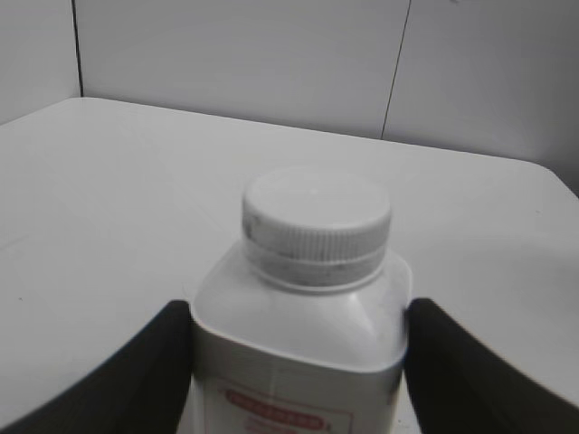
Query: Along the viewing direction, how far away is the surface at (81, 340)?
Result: I'd say 25.1 centimeters.
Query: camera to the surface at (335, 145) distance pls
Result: Approximately 53.8 centimeters.
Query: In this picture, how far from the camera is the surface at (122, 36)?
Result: The surface at (122, 36) sits about 55.5 centimeters away.
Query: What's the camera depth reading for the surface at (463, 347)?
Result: The camera is 9.1 centimeters from the surface at (463, 347).
